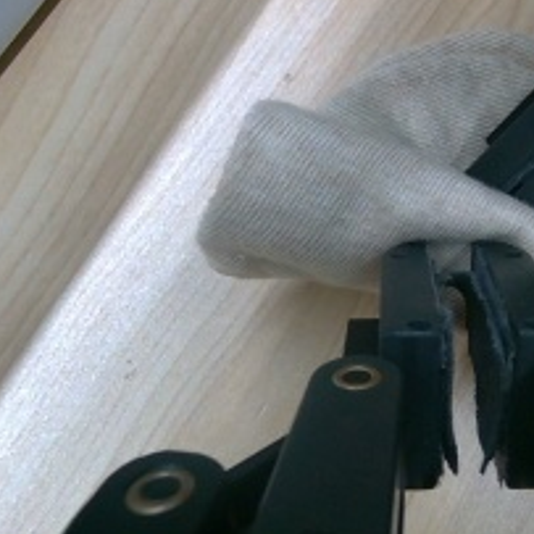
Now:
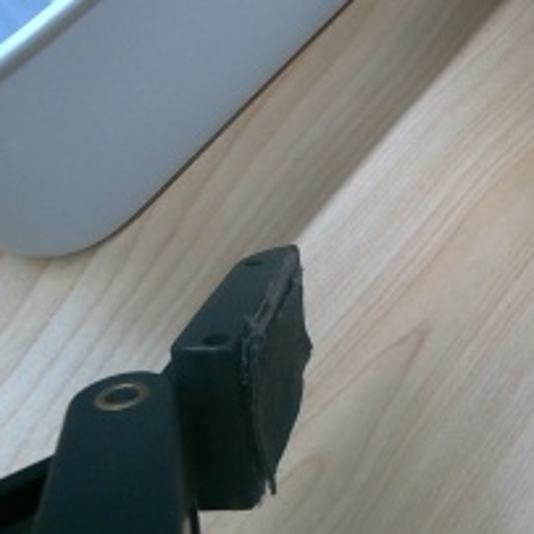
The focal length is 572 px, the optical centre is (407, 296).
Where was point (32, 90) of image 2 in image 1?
out of view
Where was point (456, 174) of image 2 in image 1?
[145, 390]
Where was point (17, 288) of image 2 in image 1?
out of view
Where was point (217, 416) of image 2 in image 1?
on the gripper
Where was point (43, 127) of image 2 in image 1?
out of view
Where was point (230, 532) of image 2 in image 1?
out of view
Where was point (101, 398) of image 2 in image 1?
on the gripper
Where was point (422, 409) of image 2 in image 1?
out of view
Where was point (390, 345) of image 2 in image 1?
out of view
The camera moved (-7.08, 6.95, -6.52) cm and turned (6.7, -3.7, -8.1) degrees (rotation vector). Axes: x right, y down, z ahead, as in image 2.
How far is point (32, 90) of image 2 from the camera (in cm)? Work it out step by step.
Match in image 1: out of view, so can't triangulate
Depth by eye ≈ 11.5 cm
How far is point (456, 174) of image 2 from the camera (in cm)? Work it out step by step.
Match in image 1: (145, 390)
Lens distortion: small
With the camera's turn undone = (145, 390) rotated by (-6.7, 3.7, 8.1) degrees = (168, 421)
Parallax in x = 168 − 456 = -288 px
Pixels from centre = 168 − 407 = -239 px
Depth = (focal length × move right − pixels from centre × move ahead) ÷ parallax = (572 × (-7.08) − (-239) × (-6.52)) ÷ (-288) = (-4049.76 − 1558.28) ÷ (-288) = -5608.04 ÷ (-288) = 19.5 cm
